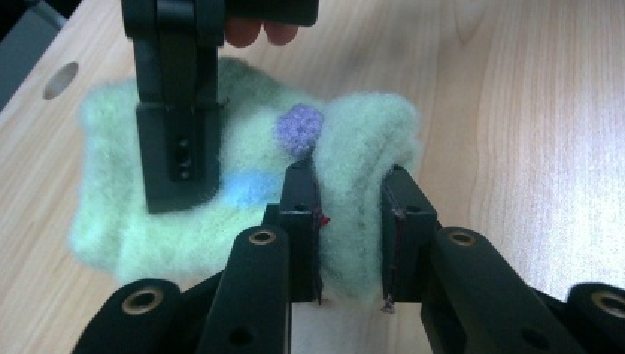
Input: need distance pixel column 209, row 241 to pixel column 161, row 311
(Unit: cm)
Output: I'd say 4.0 cm.
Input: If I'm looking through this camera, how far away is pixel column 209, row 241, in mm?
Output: Roughly 94 mm from the viewpoint.
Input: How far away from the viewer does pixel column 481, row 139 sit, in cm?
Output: Pixel column 481, row 139 sits about 14.0 cm away.
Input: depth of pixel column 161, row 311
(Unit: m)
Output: Looks like 0.054 m.
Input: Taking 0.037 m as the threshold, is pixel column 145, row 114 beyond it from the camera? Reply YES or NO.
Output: YES
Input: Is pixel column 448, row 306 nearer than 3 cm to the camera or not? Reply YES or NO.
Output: NO
